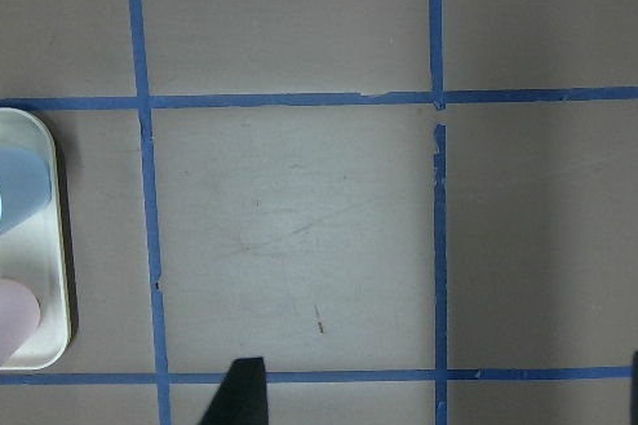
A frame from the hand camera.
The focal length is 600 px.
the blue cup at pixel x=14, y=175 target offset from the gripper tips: 30 cm to the left, 1 cm up and 28 cm forward
